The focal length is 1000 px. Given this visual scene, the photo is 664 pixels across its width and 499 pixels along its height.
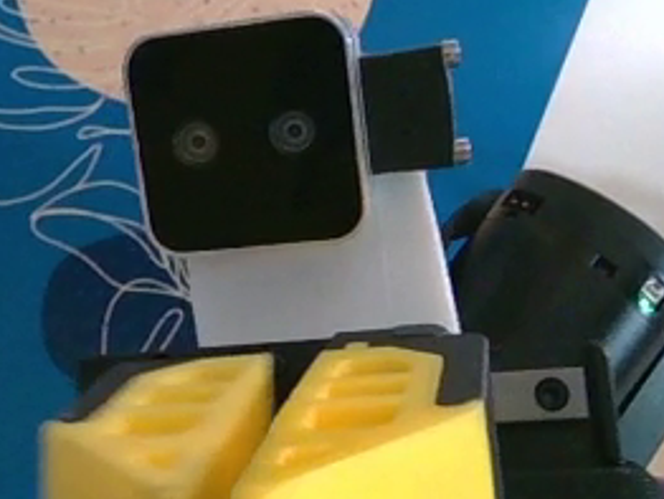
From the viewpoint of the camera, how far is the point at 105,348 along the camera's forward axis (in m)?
0.652

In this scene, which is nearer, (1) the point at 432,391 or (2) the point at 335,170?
(1) the point at 432,391

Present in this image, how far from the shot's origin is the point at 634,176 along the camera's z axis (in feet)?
2.248

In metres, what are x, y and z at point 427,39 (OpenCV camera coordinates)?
(0.061, -0.138, 0.660)

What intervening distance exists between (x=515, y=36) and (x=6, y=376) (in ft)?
1.325

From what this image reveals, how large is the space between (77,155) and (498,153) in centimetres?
27.7

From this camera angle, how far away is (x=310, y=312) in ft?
0.631

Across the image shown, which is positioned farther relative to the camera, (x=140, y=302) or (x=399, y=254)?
(x=140, y=302)

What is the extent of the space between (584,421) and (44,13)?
21.11 inches

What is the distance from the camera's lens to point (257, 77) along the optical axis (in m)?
0.176

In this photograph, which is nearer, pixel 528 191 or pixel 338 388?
pixel 338 388

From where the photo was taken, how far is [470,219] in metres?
0.272

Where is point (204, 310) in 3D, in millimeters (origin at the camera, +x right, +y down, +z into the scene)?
(-25, 12, 193)

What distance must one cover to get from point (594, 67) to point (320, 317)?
530mm

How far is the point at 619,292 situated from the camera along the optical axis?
0.816ft

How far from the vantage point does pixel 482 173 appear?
67.3 centimetres

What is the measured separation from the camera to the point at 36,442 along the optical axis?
65.1cm

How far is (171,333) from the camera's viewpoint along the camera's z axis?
65.6 centimetres

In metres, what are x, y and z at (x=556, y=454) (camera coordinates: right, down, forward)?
(0.038, 0.035, 0.179)

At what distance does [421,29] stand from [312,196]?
1.651 feet

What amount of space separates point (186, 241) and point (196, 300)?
16 millimetres

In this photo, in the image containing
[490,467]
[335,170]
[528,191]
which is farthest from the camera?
[528,191]

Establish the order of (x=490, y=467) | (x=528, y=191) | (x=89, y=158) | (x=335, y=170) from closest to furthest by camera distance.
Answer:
1. (x=490, y=467)
2. (x=335, y=170)
3. (x=528, y=191)
4. (x=89, y=158)
